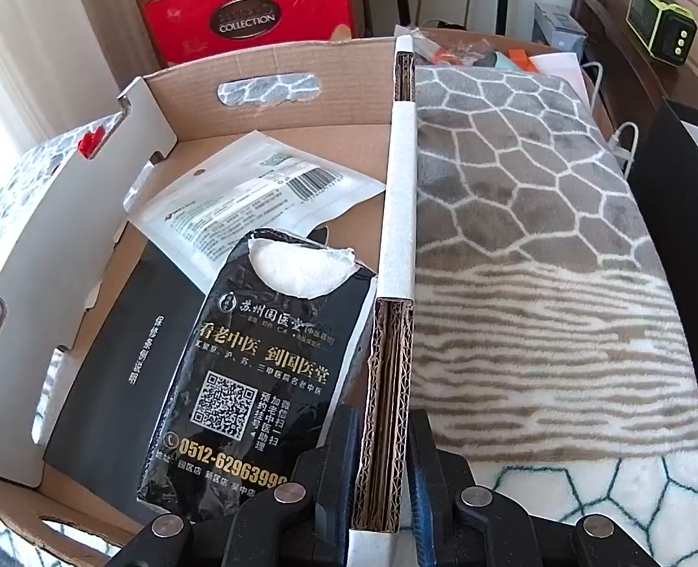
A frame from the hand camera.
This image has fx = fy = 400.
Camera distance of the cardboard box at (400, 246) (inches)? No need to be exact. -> 4 in.
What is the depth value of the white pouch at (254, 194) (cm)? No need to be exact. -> 19 cm.
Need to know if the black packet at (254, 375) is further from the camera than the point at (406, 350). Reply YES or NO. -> YES.
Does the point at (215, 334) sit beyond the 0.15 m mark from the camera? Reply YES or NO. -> NO.
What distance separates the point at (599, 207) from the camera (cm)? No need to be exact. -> 19 cm.
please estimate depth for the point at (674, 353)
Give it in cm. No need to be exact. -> 14 cm.
